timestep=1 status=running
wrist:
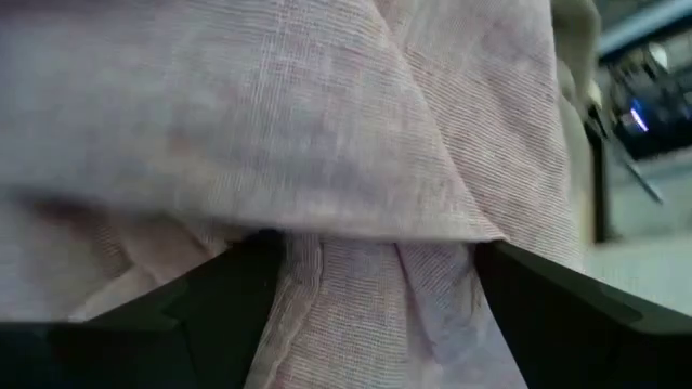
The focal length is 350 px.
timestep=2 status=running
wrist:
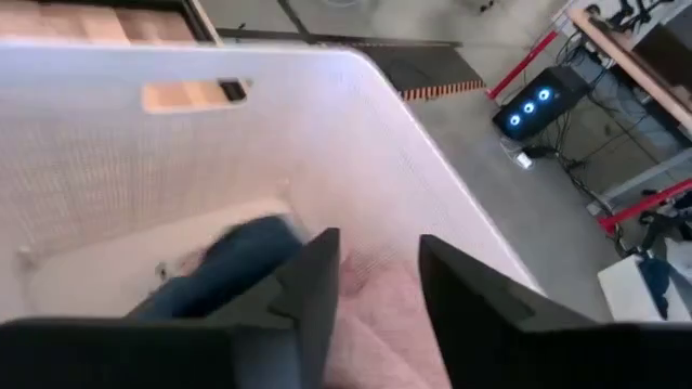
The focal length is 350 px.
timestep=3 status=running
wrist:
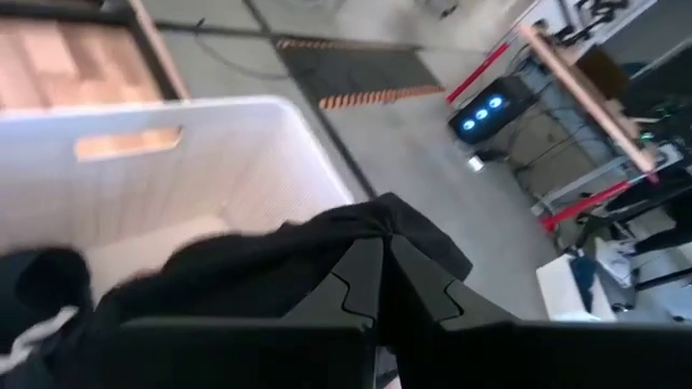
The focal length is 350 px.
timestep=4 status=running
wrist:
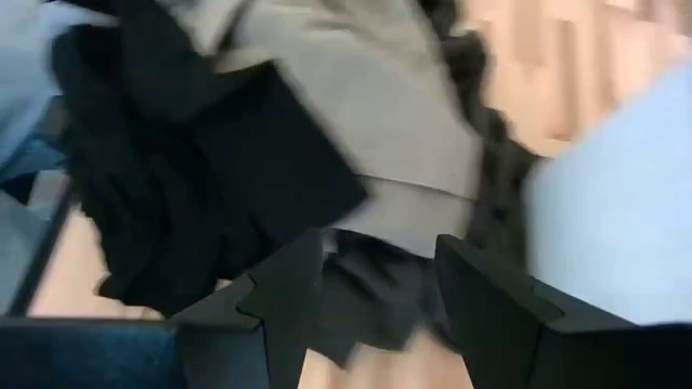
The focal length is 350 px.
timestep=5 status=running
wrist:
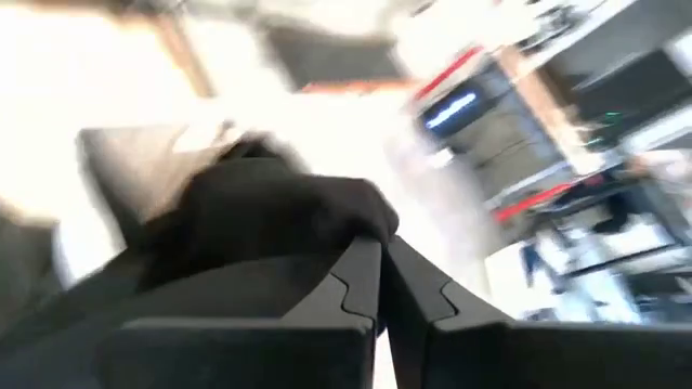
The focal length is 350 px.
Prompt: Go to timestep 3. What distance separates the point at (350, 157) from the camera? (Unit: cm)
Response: 190.3 centimeters

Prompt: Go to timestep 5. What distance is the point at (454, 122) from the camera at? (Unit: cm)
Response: 264.8 centimeters

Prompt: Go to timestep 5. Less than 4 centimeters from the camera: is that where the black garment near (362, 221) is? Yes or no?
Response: No

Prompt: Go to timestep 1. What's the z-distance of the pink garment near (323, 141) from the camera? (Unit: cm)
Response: 8.5 centimeters

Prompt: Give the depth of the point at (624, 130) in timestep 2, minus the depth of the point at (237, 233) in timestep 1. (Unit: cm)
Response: 237.0 centimeters

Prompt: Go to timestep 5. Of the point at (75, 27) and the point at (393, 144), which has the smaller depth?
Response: The point at (75, 27)

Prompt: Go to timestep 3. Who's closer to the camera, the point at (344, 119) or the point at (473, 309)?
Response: The point at (473, 309)

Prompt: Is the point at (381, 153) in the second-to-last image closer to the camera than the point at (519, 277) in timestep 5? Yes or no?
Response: Yes

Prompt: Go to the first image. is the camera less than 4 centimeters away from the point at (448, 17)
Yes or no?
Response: No

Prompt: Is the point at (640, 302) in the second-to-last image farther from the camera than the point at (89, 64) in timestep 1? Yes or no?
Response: Yes

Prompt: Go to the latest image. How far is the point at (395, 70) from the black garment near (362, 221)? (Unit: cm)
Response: 315.0 centimeters

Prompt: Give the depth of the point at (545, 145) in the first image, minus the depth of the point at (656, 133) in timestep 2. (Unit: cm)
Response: -224.1 centimeters

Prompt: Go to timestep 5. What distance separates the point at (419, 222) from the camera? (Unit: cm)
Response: 226.0 centimeters

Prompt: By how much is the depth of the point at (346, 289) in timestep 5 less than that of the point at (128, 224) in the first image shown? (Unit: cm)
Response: 3.0 centimeters

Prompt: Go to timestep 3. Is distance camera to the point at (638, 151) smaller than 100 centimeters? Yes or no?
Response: No

